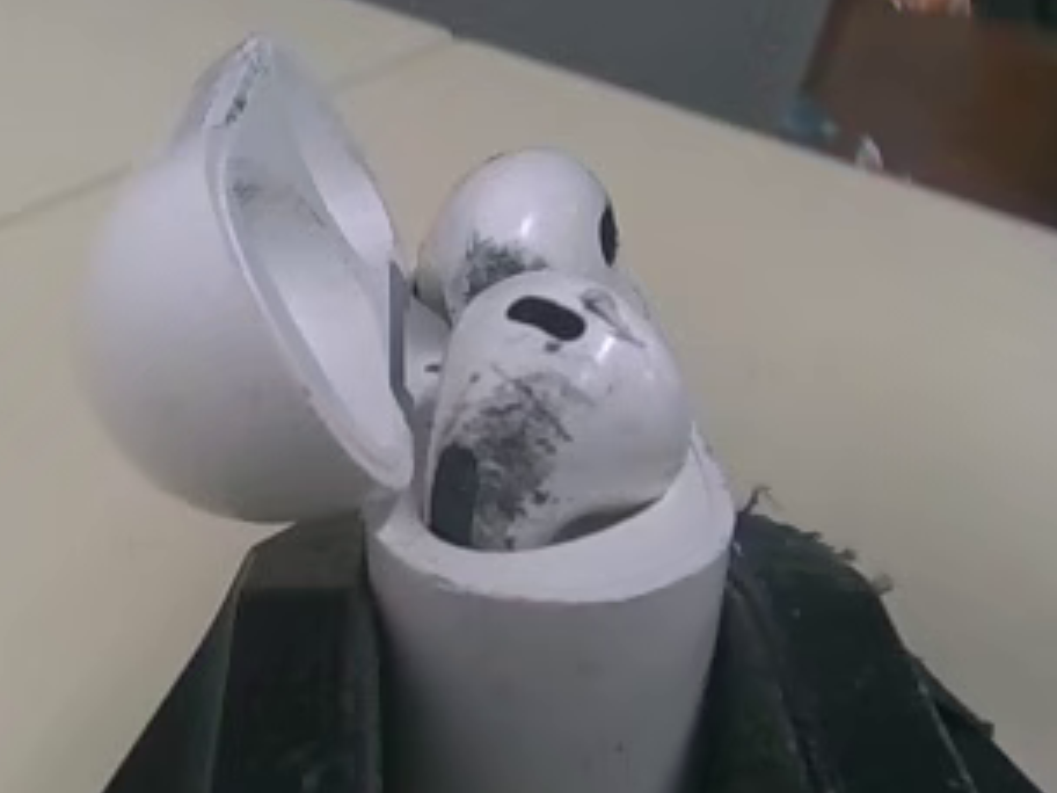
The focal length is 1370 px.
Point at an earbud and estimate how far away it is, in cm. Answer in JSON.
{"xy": [561, 408], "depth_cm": 7.2}
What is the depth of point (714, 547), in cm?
7.2
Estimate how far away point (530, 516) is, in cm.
7.2
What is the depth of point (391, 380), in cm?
7.9
